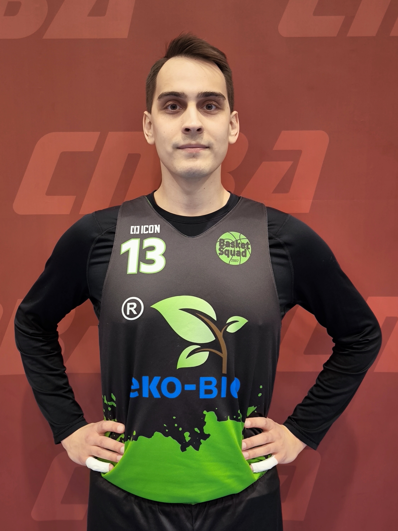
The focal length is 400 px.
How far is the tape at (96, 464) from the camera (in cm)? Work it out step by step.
Edge pixels: (85, 461), (109, 469)
Real span ≈ 5.7 cm
Apparent span = √((109 - 85)² + (469 - 461)²) = 25 px
Depth = focal length × real span / apparent span = 400 × 5.7 / 25 = 91.2 cm
